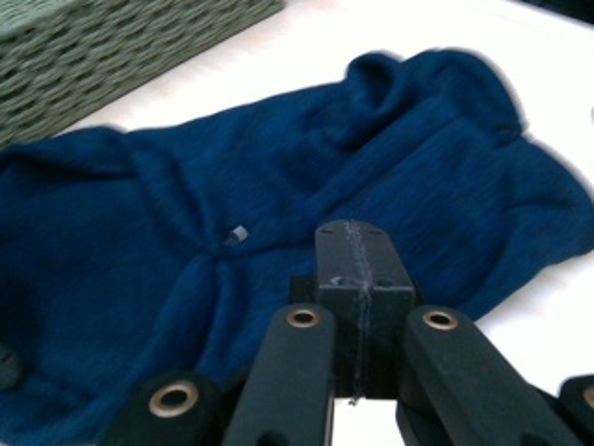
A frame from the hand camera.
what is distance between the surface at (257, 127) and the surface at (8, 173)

151 mm.

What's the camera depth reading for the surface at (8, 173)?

243 mm.

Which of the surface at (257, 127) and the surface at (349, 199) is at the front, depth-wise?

The surface at (349, 199).

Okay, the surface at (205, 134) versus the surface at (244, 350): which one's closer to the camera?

The surface at (244, 350).

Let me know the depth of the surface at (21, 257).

227 mm.

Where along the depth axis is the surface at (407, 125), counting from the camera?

233 mm.

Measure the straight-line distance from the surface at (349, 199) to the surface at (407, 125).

56 mm.

